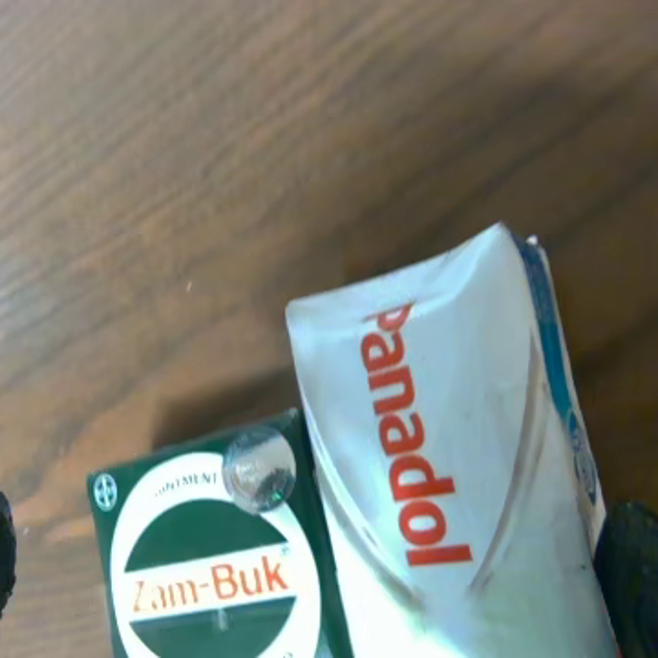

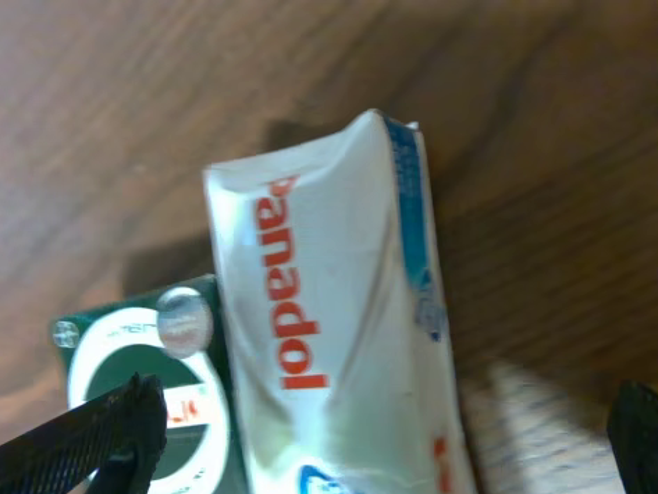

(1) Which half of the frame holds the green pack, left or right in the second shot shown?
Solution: left
